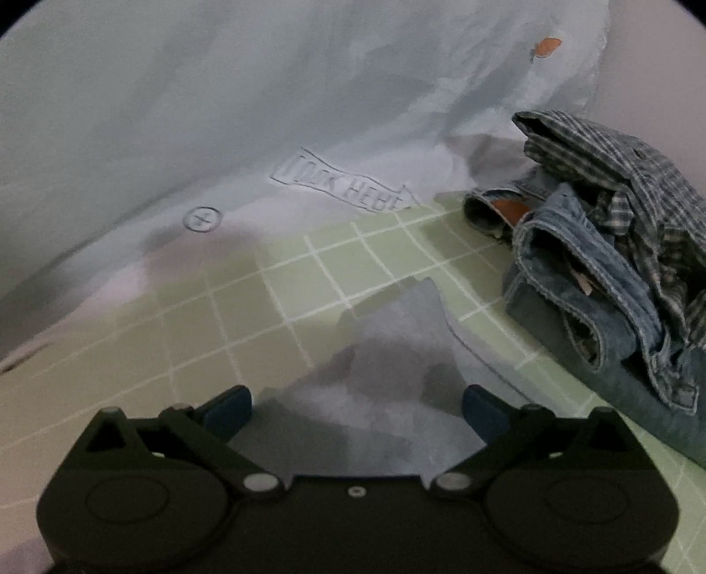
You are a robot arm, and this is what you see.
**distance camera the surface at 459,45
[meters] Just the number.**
0.207

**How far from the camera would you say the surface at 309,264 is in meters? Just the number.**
0.212

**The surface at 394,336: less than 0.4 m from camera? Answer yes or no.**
yes

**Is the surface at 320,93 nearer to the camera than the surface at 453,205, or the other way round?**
surface at 320,93

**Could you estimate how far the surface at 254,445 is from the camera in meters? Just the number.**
0.135

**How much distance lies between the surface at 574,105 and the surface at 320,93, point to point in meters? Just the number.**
0.367

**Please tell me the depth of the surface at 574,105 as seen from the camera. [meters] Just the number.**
0.315

